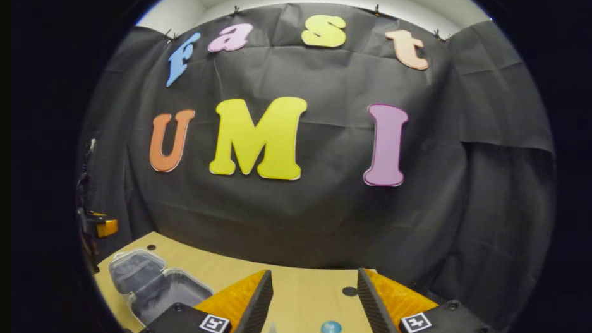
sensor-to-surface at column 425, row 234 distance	62.0cm
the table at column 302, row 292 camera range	50.0cm
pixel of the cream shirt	Not in frame
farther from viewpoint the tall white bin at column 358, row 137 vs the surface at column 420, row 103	Not in the image
